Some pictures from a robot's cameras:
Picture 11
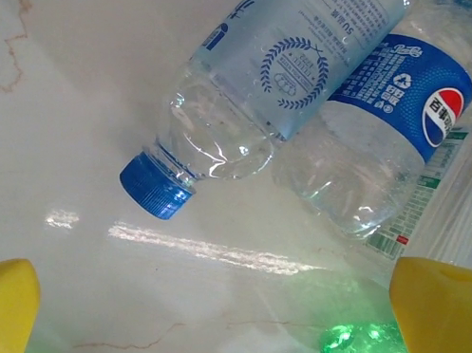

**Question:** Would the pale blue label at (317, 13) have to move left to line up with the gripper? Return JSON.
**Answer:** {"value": true}

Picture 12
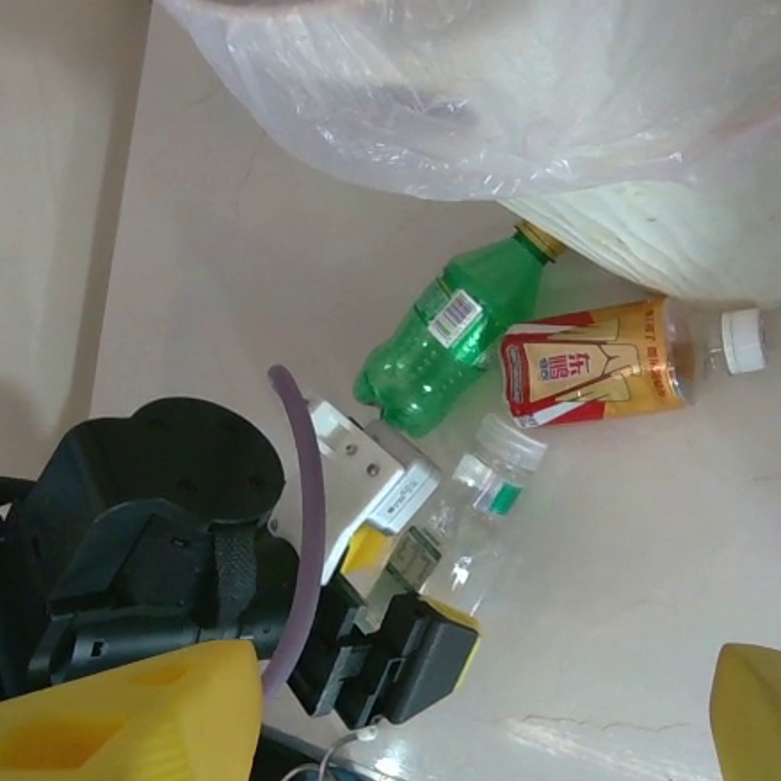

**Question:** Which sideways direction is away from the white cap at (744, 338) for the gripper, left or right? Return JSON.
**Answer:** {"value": "left"}

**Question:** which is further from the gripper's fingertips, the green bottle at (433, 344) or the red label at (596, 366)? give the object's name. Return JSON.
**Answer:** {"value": "green bottle"}

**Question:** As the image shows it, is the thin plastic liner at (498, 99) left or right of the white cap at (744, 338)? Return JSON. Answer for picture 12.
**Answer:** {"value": "left"}

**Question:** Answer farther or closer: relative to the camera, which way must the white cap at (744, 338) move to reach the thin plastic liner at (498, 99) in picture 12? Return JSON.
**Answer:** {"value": "closer"}

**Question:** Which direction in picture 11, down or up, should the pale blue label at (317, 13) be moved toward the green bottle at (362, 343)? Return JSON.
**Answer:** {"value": "down"}

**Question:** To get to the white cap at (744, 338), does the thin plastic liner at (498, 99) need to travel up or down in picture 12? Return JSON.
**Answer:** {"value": "down"}

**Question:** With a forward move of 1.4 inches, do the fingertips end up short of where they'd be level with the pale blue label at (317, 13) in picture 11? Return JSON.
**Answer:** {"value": true}

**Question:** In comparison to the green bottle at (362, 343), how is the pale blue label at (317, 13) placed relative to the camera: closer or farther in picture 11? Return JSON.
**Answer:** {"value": "closer"}

